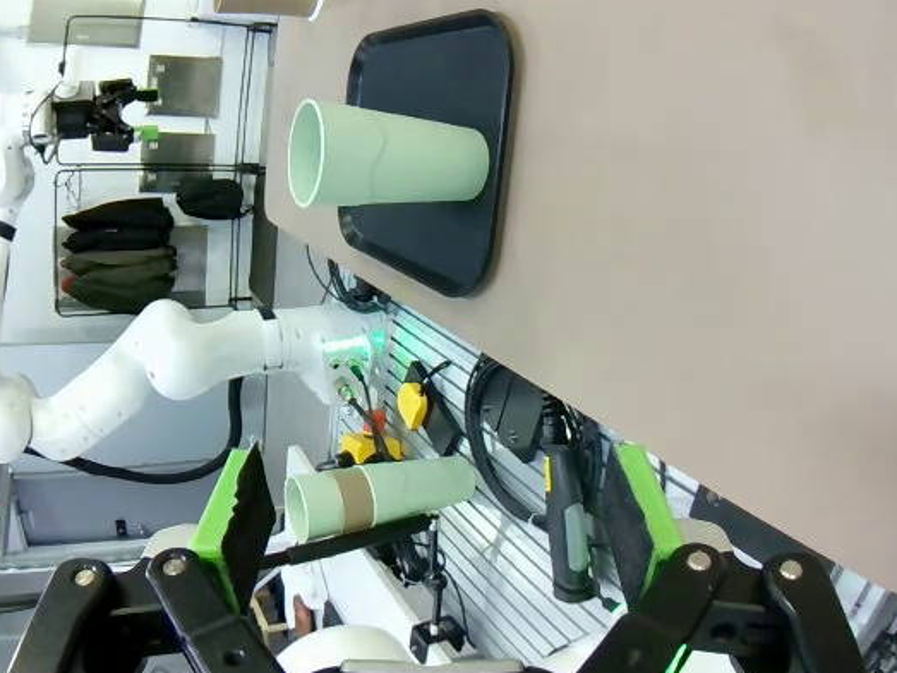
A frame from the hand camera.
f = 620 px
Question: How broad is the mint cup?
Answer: Approximately 73 mm

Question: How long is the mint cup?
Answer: Approximately 174 mm

